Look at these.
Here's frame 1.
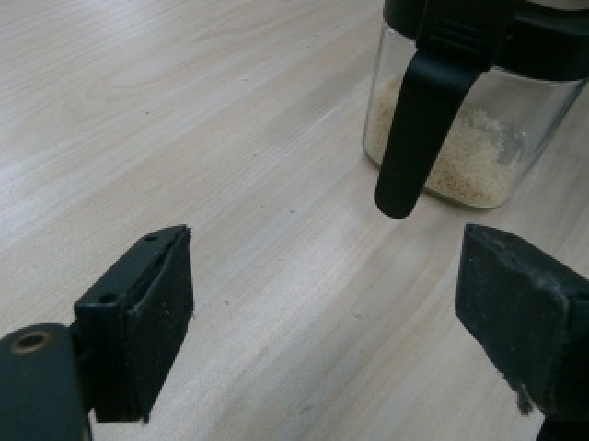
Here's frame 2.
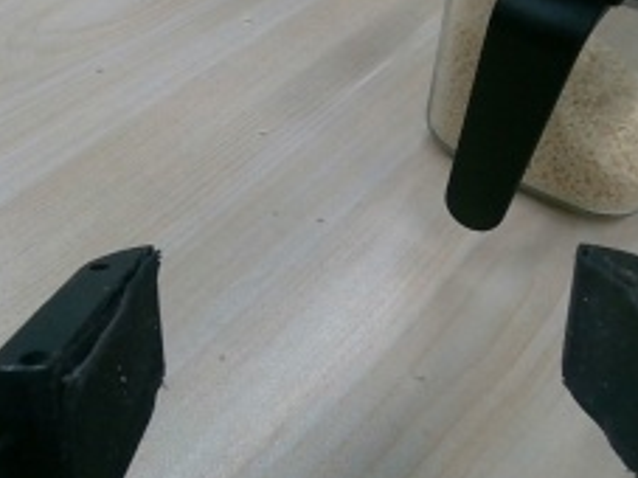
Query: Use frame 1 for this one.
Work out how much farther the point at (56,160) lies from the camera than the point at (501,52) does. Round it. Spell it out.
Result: eight centimetres
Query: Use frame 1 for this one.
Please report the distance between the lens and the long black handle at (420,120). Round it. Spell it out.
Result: twelve centimetres
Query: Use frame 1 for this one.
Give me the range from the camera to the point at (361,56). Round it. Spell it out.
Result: twenty-six centimetres
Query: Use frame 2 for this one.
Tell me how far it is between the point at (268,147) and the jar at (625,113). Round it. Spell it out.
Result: ten centimetres
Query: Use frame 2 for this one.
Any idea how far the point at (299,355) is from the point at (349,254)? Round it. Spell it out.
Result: three centimetres
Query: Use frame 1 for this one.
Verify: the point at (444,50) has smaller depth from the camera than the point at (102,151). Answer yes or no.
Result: yes
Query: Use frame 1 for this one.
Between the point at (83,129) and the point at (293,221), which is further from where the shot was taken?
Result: the point at (83,129)
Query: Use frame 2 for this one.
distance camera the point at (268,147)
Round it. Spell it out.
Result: twenty centimetres
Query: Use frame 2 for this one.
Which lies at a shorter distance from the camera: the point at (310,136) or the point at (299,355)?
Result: the point at (299,355)
